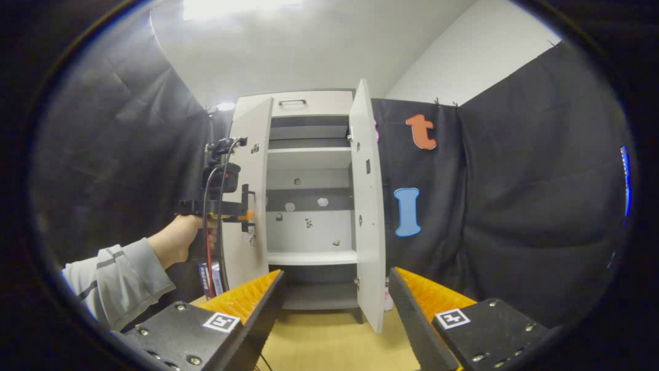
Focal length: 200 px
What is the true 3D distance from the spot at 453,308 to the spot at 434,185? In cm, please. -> Somewhere around 114.2 centimetres.
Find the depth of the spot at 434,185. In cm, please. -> 106.2 centimetres or so.
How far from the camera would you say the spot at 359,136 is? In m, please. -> The camera is 0.589 metres from the spot at 359,136.
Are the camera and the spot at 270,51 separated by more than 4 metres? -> no
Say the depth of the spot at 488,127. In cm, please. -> About 87.1 centimetres.
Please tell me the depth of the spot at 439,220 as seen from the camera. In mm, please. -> About 1018 millimetres from the camera.
